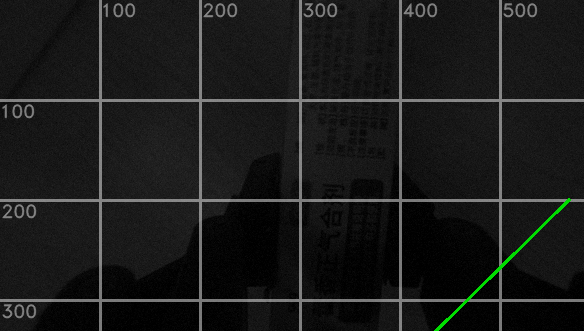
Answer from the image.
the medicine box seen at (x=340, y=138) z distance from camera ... 7.9 centimeters
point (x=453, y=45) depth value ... 15.7 centimeters
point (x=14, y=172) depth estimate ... 17.3 centimeters
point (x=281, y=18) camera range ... 16.0 centimeters
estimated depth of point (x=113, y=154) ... 17.0 centimeters
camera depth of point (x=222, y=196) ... 16.9 centimeters
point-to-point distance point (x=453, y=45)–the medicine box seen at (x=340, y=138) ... 12.0 centimeters
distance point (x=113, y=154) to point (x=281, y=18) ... 12.1 centimeters
